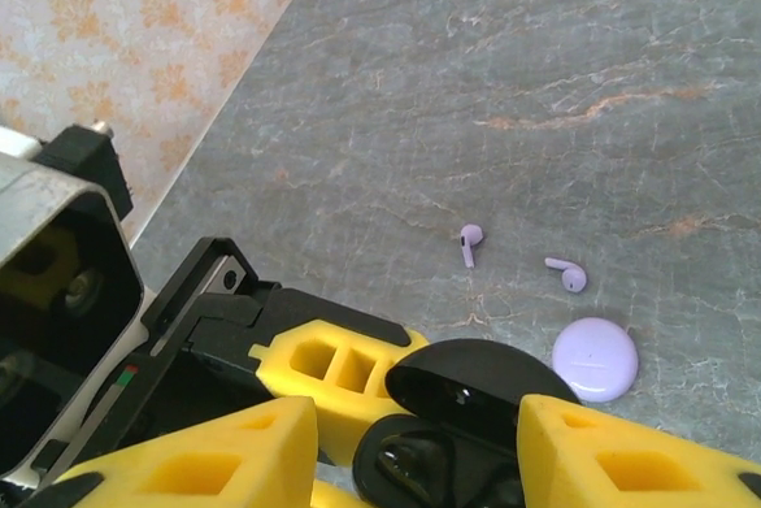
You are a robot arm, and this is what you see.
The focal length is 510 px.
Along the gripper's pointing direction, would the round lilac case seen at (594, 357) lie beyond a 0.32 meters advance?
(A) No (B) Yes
A
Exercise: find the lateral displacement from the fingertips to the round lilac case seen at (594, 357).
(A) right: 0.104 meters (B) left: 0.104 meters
A
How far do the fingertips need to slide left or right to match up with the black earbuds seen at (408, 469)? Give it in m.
left: 0.002 meters
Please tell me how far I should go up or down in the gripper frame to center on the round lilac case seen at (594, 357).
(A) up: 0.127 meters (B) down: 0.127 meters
B
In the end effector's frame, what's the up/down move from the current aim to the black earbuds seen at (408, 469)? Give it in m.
down: 0.020 meters
